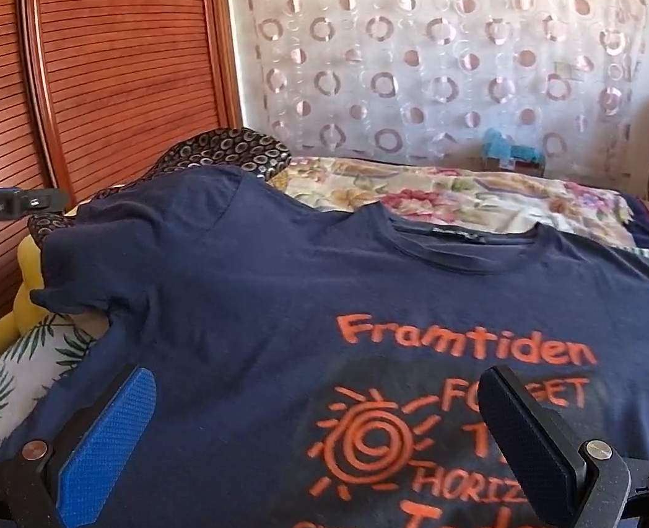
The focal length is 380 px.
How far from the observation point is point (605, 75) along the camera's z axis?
1.368 metres

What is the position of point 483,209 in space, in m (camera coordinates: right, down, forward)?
(0.461, -0.156, 1.047)

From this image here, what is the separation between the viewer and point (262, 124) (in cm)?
222.8

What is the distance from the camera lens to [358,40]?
1.790 meters

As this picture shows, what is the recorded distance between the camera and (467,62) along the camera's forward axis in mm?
1662

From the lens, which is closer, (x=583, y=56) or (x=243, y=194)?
(x=243, y=194)

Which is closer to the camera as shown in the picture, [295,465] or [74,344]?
[295,465]

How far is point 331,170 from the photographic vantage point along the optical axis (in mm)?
1350

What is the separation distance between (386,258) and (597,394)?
215 millimetres

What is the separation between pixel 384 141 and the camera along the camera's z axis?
2.025 metres

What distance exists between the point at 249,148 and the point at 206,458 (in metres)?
0.372

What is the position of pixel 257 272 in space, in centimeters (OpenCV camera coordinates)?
(-5.9, 0.7, 33.8)

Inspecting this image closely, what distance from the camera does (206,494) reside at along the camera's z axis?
162 millimetres

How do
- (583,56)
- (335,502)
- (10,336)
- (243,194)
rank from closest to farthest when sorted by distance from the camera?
(335,502) → (243,194) → (10,336) → (583,56)

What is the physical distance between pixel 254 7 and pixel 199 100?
3.891ft

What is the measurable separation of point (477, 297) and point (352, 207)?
834 mm

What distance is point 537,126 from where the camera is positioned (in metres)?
1.670

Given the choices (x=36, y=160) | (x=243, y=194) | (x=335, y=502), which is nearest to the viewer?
(x=335, y=502)

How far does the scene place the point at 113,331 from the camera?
275mm

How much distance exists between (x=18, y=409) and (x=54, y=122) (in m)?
0.731

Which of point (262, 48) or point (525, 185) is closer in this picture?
point (525, 185)

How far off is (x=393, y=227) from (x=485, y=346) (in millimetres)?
185

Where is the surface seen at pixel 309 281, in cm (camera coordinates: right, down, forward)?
(-1.2, 1.4, 32.4)
